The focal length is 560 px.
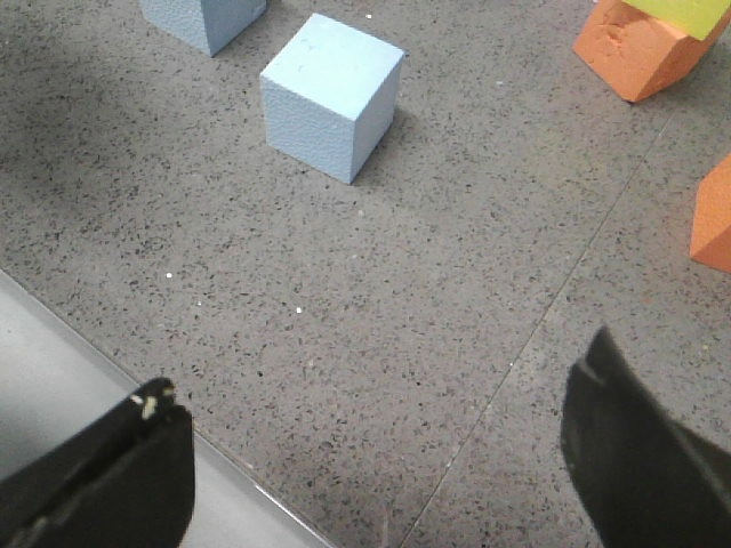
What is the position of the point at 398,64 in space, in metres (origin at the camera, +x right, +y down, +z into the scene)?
(0.021, -0.111, 0.319)

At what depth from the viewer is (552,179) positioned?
36.0 centimetres

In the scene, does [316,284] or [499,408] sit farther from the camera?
[316,284]

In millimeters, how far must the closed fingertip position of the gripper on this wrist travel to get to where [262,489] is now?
171

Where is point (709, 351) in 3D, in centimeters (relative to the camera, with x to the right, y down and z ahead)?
(19.3, 5.0, 31.4)

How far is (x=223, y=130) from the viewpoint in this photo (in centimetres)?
35.7

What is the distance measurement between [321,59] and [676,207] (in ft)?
0.783

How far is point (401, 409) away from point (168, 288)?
0.459 ft

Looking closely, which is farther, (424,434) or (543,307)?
(543,307)

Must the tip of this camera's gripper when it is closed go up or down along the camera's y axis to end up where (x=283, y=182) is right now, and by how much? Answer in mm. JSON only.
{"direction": "up", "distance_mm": 80}

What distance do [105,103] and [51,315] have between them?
0.473 ft

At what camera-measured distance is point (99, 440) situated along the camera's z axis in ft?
0.288

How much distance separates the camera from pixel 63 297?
0.978 ft

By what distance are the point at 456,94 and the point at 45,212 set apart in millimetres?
268

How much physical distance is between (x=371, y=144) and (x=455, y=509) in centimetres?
20.8

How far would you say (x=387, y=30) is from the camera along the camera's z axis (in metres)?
0.411

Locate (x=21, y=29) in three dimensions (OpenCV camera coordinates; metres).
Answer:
(-0.230, -0.157, 0.382)

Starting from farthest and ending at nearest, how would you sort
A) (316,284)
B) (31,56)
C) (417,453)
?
(31,56) > (316,284) > (417,453)

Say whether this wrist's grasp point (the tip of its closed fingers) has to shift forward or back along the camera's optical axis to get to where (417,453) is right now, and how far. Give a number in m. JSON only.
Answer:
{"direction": "forward", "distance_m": 0.159}

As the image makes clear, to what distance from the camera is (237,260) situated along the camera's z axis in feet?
1.035

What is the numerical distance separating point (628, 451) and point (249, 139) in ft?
1.009

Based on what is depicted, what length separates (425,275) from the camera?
12.63 inches

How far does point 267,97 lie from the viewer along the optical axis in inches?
12.42

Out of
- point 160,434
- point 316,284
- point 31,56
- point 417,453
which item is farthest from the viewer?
point 31,56

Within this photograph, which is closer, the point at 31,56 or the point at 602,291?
the point at 602,291

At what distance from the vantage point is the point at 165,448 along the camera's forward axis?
0.104 metres

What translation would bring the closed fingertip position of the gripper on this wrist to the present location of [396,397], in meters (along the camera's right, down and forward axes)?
(0.015, 0.038, 0.171)
